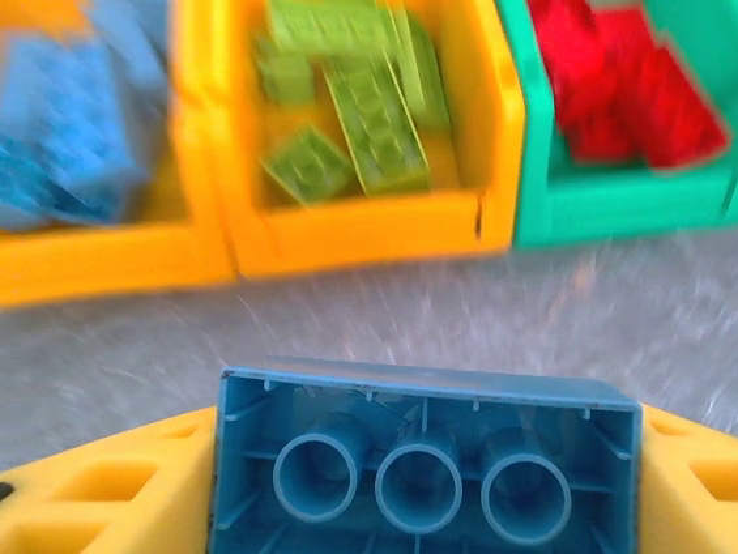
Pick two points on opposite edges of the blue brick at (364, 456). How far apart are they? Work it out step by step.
Actual size ≈ 6.3 cm
Edge pixels: (216, 456), (639, 456)
Apparent size = 639 - 216 = 423 px
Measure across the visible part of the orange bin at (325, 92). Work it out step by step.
Actual size ≈ 11.7 cm
Edge pixels: (211, 102), (516, 77)
Apparent size = √((516 - 211)² + (102 - 77)²) = 306 px
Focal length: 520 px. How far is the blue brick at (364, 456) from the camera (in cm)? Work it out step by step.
Distance = focal length · actual size / apparent size = 520 · 6.3 / 423 = 7.7 cm
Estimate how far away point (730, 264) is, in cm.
27.2
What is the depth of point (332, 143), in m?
0.26
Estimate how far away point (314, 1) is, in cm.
25.8
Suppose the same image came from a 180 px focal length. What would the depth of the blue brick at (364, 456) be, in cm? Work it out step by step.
Distance = focal length · actual size / apparent size = 180 · 6.3 / 423 = 2.7 cm
